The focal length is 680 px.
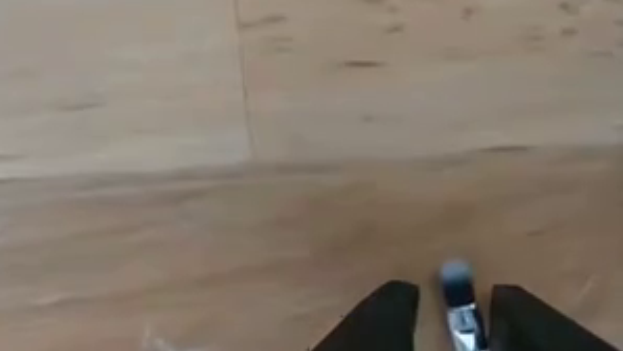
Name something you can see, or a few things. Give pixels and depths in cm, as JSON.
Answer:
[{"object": "thin paintbrush", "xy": [460, 339], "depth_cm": 9.9}]

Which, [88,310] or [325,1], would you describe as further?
[88,310]

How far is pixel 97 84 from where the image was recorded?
2.93 inches

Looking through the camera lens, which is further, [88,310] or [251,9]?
[88,310]

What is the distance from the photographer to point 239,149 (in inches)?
3.14

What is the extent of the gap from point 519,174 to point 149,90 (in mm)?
45

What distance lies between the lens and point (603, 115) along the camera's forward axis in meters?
0.079

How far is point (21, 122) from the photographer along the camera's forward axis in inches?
3.02

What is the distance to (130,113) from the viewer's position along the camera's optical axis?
3.01 inches

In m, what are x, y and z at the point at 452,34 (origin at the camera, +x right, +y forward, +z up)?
(0.015, 0.073, 0.015)

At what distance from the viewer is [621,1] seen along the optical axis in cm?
7.1

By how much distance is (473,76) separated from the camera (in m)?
0.076

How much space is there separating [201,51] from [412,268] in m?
0.041

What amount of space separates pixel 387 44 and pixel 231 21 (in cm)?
1.7

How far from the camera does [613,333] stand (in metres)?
0.101

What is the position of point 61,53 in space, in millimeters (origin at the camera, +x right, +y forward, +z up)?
(-25, 72, 12)
